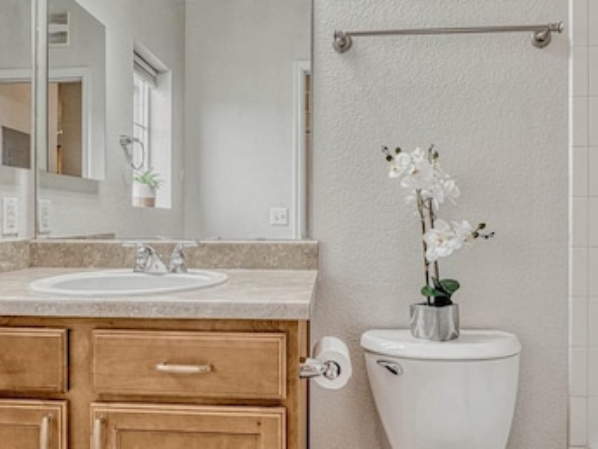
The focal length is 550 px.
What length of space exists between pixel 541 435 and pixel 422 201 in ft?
2.63

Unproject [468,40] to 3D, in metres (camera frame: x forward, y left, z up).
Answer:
(1.67, -0.52, 0.56)

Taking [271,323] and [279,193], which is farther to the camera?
[279,193]

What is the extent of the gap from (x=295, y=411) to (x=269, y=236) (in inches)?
27.8

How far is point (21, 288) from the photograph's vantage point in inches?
52.3

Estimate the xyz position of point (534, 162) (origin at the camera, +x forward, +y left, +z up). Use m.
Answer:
(1.66, -0.71, 0.19)

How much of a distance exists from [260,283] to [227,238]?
349 millimetres

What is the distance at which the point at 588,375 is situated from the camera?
64.6 inches

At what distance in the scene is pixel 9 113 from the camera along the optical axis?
1635 millimetres

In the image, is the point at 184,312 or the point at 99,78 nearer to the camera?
the point at 184,312

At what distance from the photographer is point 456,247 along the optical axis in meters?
1.50

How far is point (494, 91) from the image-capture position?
65.8 inches

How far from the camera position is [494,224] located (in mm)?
1678

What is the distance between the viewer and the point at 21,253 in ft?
5.75

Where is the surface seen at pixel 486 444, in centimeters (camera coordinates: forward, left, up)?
(149, -50, -59)

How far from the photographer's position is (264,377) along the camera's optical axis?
113 cm

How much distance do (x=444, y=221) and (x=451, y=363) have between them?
1.39 ft

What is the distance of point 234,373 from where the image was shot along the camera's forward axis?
1.13 metres

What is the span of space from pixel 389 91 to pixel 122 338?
106 centimetres

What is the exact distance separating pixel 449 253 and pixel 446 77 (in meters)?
0.54

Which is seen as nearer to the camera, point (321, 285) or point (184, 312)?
point (184, 312)
